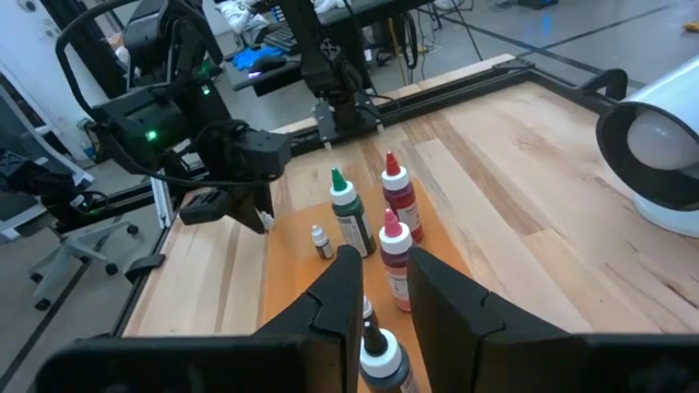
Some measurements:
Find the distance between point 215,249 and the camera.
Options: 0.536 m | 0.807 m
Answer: 0.536 m
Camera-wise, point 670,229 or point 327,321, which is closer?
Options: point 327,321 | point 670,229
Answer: point 327,321
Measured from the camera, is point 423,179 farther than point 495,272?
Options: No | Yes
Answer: Yes
